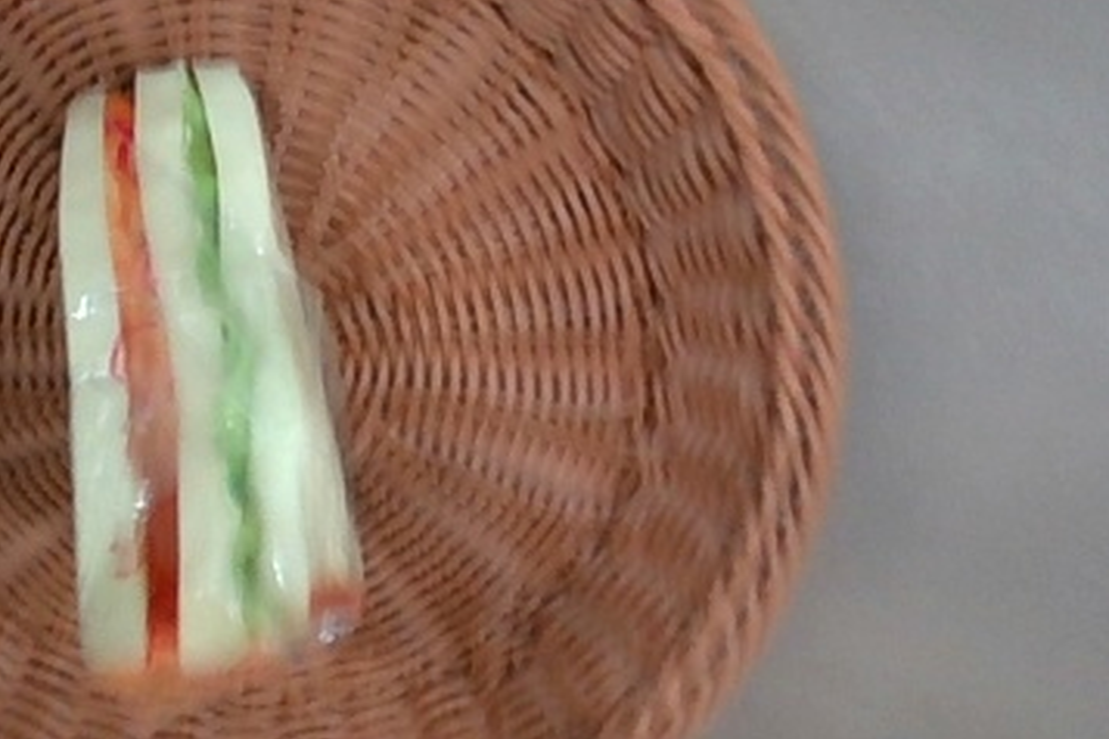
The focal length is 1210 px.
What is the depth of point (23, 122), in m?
0.317
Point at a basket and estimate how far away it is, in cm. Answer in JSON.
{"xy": [629, 234], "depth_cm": 31.6}
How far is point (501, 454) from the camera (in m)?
0.329
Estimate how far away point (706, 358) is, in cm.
30.6
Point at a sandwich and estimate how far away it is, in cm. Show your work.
Location: (203, 392)
Edges: (193, 62), (224, 673)
Apparent size = √((224 - 193)² + (673 - 62)²) = 612 px
Physical size ≈ 14.5 cm
Depth = focal length × physical size / apparent size = 1210 × 14.5 / 612 = 28.7 cm
